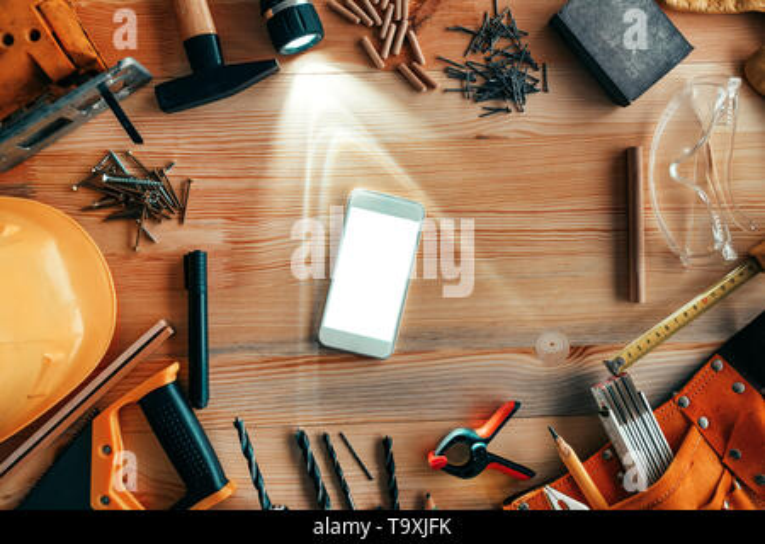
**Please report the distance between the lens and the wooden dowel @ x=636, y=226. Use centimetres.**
66.4 cm.

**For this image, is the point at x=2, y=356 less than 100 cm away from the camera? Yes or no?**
Yes.

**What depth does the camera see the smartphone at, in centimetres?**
66.1 cm.

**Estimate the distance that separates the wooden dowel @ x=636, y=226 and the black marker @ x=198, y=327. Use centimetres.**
39.5 cm.

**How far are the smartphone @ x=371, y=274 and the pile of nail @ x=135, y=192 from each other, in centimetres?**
21.8 cm.

